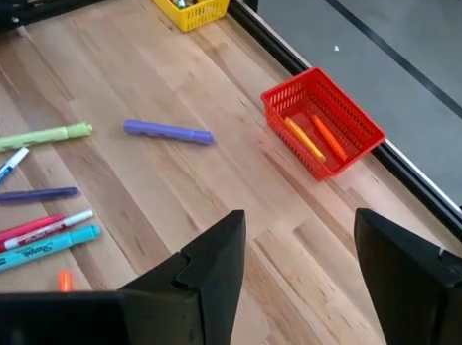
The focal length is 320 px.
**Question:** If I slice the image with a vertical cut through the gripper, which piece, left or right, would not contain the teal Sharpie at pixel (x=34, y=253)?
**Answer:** right

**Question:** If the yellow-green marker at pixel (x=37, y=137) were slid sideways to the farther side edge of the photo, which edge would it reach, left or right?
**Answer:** right

